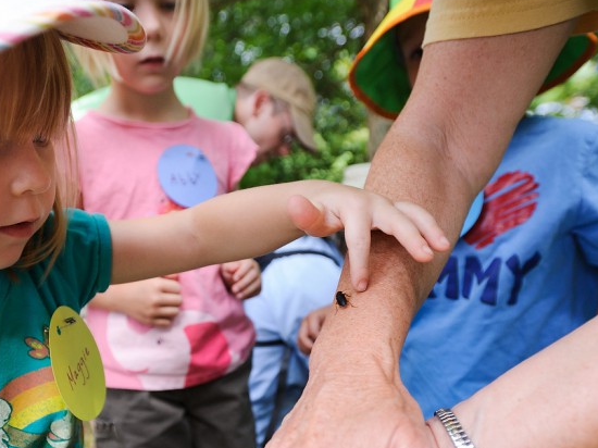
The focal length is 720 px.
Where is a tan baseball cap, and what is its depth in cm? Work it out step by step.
Pixel: (288, 92)
Opposite edges: (262, 59), (318, 150)
Size in pixels = √((318 - 262)² + (150 - 59)²) = 107 px
Physical size ≈ 20.6 cm
Distance from the camera = focal length × physical size / size in pixels = 720 × 20.6 / 107 = 138.6 cm
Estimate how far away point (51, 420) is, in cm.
54.6
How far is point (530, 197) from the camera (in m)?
0.72
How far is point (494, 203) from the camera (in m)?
0.75
